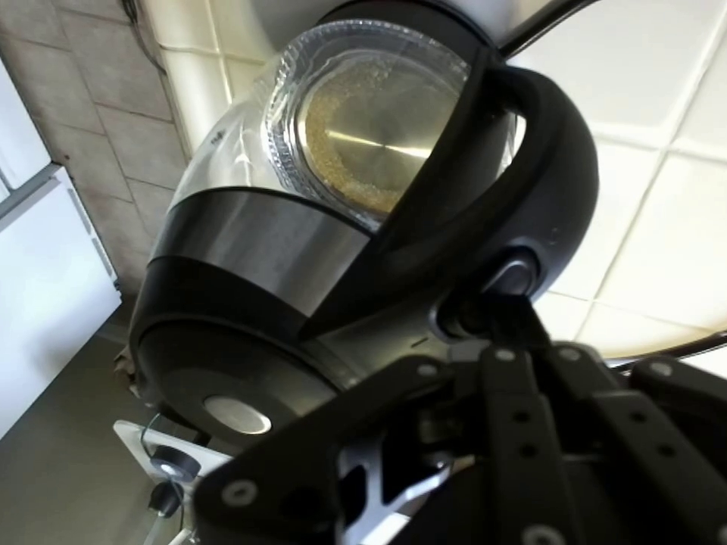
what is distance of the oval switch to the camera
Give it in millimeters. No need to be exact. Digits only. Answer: 172
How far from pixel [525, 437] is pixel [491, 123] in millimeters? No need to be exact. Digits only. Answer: 204
